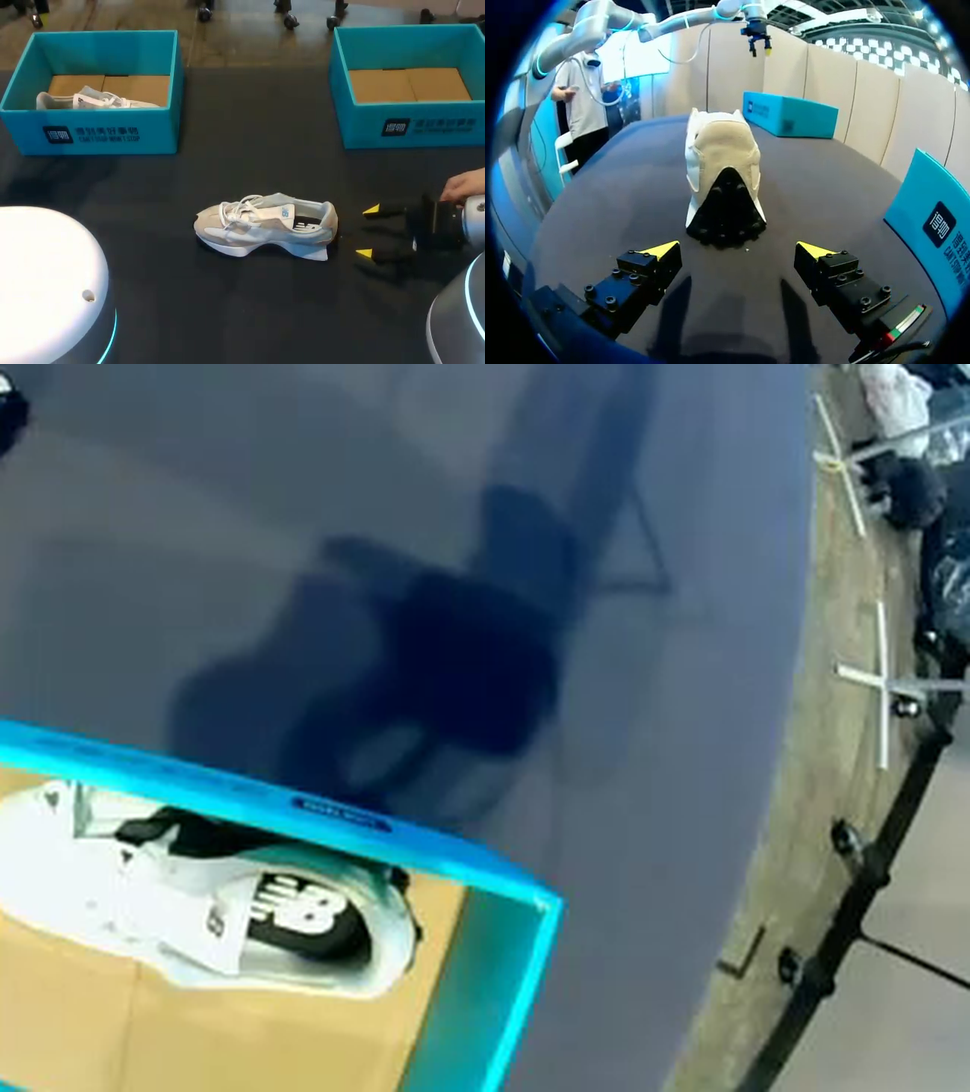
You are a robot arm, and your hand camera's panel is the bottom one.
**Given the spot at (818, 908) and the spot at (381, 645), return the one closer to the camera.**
the spot at (381, 645)

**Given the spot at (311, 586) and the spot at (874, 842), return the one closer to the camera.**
the spot at (311, 586)

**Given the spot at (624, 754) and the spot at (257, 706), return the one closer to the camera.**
the spot at (257, 706)

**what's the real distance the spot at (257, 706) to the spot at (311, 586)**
9.0 centimetres

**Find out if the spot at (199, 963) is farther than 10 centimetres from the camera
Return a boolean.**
true

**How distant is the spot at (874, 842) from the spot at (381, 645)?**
164.6 centimetres

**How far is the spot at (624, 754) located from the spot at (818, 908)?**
138.0 centimetres

